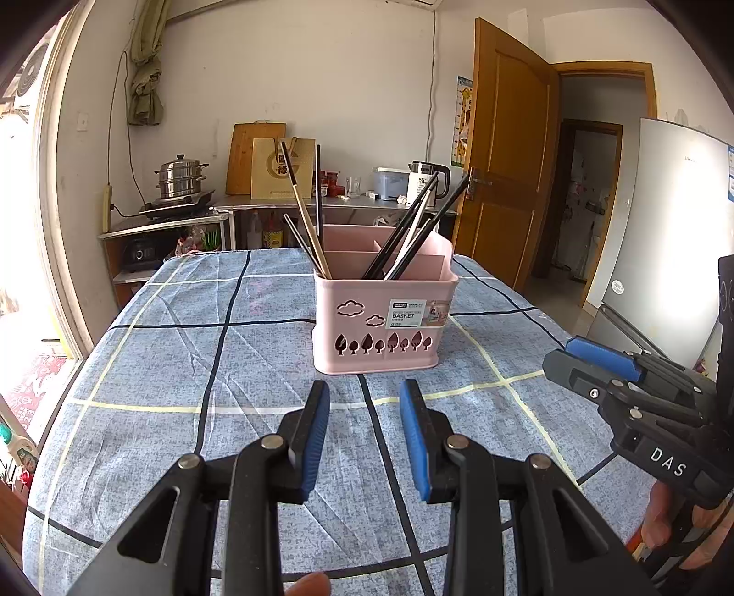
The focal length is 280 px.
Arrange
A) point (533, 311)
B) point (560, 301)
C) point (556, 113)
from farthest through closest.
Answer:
1. point (560, 301)
2. point (556, 113)
3. point (533, 311)

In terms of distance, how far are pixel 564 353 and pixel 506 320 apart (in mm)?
336

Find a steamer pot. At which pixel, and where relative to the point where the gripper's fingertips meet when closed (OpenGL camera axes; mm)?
[181, 177], offset (-872, 702, -907)

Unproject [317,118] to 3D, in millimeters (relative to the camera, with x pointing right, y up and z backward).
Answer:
(-258, 1130, -1324)

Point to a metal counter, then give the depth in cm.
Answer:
(330,204), 119.9 cm

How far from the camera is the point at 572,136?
2.027 meters

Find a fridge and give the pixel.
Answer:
(665, 220)

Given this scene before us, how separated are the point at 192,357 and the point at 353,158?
1555 mm

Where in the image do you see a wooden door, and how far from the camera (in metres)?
(509, 151), 1.244 metres

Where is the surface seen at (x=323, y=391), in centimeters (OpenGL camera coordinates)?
(-1.6, -3.1, -11.1)

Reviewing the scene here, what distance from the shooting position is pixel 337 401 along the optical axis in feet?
0.869

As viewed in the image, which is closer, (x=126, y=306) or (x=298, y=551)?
(x=298, y=551)

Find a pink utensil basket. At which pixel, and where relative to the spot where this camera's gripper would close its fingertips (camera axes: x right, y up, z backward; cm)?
(386, 321), offset (2.4, 2.8, -15.3)

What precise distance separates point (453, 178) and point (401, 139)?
1.475ft

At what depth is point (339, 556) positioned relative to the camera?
0.448 feet

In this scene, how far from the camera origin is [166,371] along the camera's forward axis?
0.262 metres

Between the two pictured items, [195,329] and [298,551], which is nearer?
[298,551]

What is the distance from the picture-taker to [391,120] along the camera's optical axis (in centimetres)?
140.9

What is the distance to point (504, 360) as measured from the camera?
33.5 cm

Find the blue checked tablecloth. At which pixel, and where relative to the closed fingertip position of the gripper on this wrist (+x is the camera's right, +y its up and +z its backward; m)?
(184, 367), offset (-0.204, -0.025, -0.143)

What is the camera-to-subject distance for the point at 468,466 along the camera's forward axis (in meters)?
0.066

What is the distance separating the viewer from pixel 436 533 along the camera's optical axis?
0.509 ft

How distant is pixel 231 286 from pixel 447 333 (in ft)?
1.180
